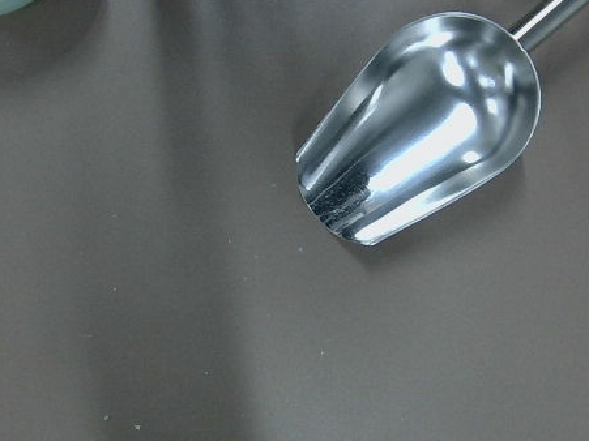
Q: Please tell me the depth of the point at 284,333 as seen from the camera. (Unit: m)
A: 0.363
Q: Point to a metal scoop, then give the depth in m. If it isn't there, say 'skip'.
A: 425,129, 0.341 m
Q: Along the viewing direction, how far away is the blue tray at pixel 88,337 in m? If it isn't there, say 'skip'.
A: skip
